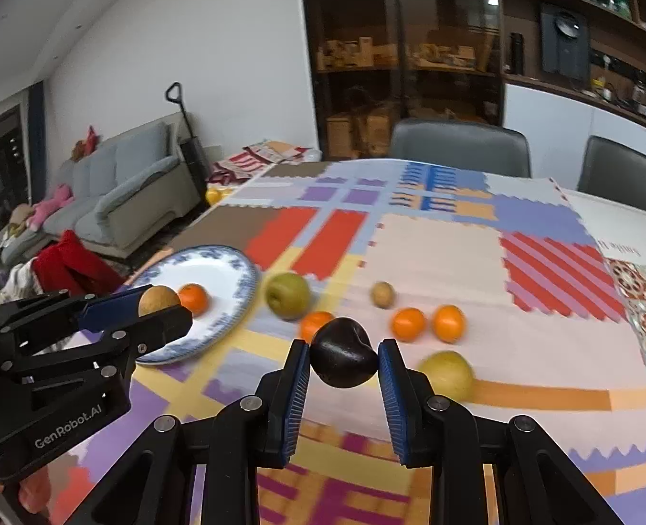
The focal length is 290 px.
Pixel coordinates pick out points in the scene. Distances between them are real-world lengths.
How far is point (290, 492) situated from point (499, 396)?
0.188 metres

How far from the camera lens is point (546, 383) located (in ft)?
0.642

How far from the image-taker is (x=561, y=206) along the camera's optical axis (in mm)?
441

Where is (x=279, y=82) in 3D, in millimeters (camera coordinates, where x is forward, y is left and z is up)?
(1493, 275, 1058)

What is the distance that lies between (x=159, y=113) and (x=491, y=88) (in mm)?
2303

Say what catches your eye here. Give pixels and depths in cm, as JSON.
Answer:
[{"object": "dark plum", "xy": [343, 359], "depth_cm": 11.1}]

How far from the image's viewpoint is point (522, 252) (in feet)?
1.144

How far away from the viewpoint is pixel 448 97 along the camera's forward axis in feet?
3.815

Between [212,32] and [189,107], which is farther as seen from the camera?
[189,107]

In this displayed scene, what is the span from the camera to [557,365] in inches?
8.10

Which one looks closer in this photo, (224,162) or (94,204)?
(224,162)

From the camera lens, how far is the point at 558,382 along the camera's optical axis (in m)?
0.191

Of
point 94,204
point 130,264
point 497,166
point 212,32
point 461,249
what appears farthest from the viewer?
point 94,204

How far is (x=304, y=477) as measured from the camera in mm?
177

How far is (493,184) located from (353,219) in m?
0.335

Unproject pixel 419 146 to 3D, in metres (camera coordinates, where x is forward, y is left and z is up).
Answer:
(0.665, -0.236, 0.289)

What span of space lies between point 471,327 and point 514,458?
244 mm

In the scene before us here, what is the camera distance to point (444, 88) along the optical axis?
3.737ft
